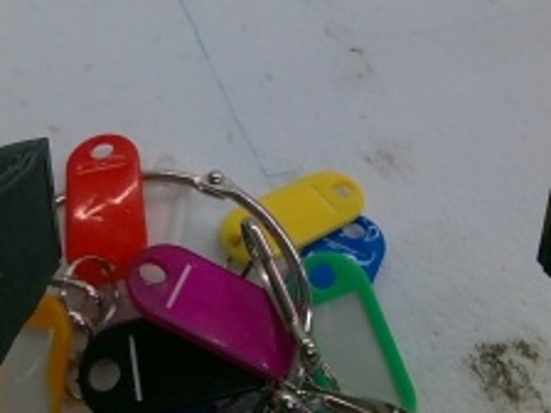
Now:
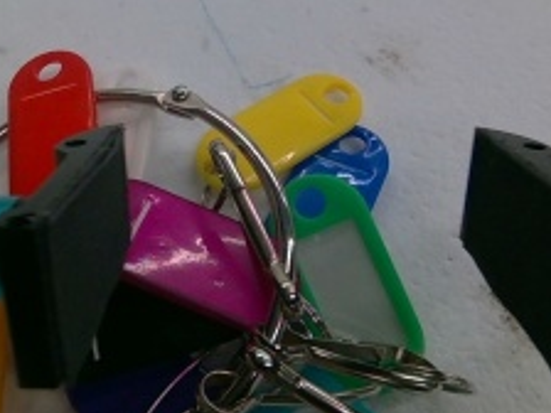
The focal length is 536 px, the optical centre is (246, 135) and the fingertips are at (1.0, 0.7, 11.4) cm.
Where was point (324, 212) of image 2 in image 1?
[333, 285]
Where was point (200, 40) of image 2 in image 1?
[226, 133]
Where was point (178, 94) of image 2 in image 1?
[213, 178]
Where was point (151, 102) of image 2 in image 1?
[187, 182]
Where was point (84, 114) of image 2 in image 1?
[131, 190]
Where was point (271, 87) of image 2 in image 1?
[286, 177]
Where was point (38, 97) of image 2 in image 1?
[91, 172]
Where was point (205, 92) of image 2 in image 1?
[232, 177]
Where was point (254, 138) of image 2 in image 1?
[278, 219]
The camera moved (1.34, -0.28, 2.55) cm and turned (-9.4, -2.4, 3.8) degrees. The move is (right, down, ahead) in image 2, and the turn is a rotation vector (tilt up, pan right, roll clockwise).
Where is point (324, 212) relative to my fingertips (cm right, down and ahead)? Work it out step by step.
Match in image 1: (333, 285)
Lens distortion: small
With the camera's turn undone = (333, 285) rotated by (9.4, 2.4, -3.8) degrees = (360, 188)
Shift in x = 360 - 324 = 36 px
Pixels from centre = 360 - 246 = 114 px
Depth = (focal length * move right - pixels from centre * move ahead) / shift = (536 * 1.34 - 114 * 2.55) / 36 = (718.24 - 290.7) / 36 = 427.54 / 36 = 11.9 cm
Right of the camera = (x - centre x) * depth / focal length = (324 - 246) * 11.9 / 536 = 1.7 cm
Down from the camera = (y - centre y) * depth / focal length = (212 - 135) * 11.9 / 536 = 1.7 cm
From the fingertips = (right, down, depth) - fingertips = (1.7, 1.7, 11.9) - (1.0, 0.7, 11.4) = (0.7, 1.0, 0.5) cm
Between the fingers? maybe
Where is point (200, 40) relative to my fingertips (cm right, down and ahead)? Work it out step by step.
Match in image 1: (226, 133)
Lens distortion: small
With the camera's turn undone = (226, 133) rotated by (9.4, 2.4, -3.8) degrees = (245, 45)
Shift in x = 245 - 200 = 45 px
Pixels from centre = 245 - 246 = -1 px
Depth = (focal length * move right - pixels from centre * move ahead) / shift = (536 * 1.34 - (-1) * 2.55) / 45 = (718.24 - (-2.55)) / 45 = 720.79 / 45 = 16.0 cm
Right of the camera = (x - centre x) * depth / focal length = (200 - 246) * 16.0 / 536 = -1.4 cm
Down from the camera = (y - centre y) * depth / focal length = (40 - 135) * 16.0 / 536 = -2.8 cm
From the fingertips = (right, down, depth) - fingertips = (-1.4, -2.8, 16.0) - (1.0, 0.7, 11.4) = (-2.4, -3.5, 4.6) cm
Between the fingers? no
